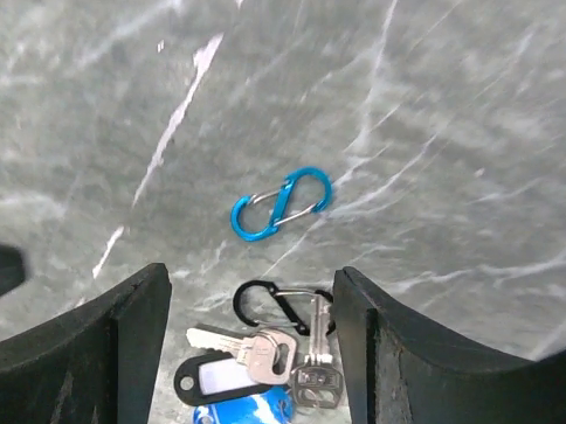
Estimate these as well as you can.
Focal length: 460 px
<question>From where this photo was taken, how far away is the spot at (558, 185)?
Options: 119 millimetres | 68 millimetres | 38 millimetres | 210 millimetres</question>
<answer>210 millimetres</answer>
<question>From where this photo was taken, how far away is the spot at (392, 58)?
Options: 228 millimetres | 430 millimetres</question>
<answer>228 millimetres</answer>
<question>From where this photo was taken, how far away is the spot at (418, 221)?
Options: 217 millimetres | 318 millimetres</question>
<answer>217 millimetres</answer>
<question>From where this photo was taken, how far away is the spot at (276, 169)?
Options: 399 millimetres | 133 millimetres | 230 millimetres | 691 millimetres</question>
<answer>230 millimetres</answer>
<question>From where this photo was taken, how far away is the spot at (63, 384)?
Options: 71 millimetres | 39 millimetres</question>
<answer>71 millimetres</answer>
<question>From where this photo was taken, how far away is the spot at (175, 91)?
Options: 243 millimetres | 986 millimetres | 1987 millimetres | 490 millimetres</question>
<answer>243 millimetres</answer>
